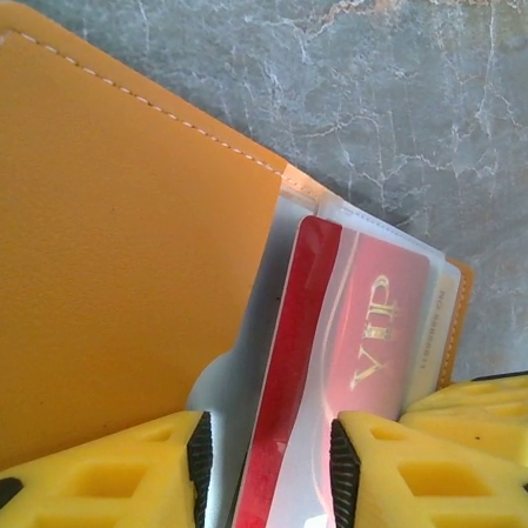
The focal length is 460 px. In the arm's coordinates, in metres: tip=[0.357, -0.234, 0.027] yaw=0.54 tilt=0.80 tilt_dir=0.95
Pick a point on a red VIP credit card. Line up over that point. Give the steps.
Red VIP credit card: pixel (371, 332)
Where the gripper would land: (260, 426)
Error right in the picture ≈ 0.035 m
Error up in the picture ≈ 0.013 m
Picture right, in the arm's axes = (cos(yaw), sin(yaw)) = (cos(0.54), sin(0.54)) = (0.858, 0.514)
Picture up, in the arm's axes = (-sin(yaw), cos(yaw)) = (-0.514, 0.858)
Move = error right · picture right + error up · picture up = 0.035 · (0.858, 0.514) + 0.013 · (-0.514, 0.858) = (0.023, 0.029) m
Goal = tip + move = (0.357, -0.234) + (0.023, 0.029) = (0.380, -0.205) m
Distance to move = √(0.023² + 0.029²) = 0.037 m
Lined up to begin with (within 0.02 m)? 0.037 ≥ 0.02, so no
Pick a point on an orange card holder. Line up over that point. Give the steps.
Orange card holder: pixel (72, 248)
Where the gripper would land: (260, 426)
Error right in the picture ≈ -0.034 m
Error up in the picture ≈ 0.040 m
Picture right, in the arm's axes = (cos(yaw), sin(yaw)) = (cos(0.54), sin(0.54)) = (0.858, 0.514)
Picture up, in the arm's axes = (-sin(yaw), cos(yaw)) = (-0.514, 0.858)
Move = error right · picture right + error up · picture up = -0.034 · (0.858, 0.514) + 0.040 · (-0.514, 0.858) = (-0.050, 0.017) m
Goal = tip + move = (0.357, -0.234) + (-0.050, 0.017) = (0.307, -0.217) m
Distance to move = √((-0.050)² + 0.017²) = 0.053 m
Lined up to begin with (within 0.02 m)? 0.053 ≥ 0.02, so no
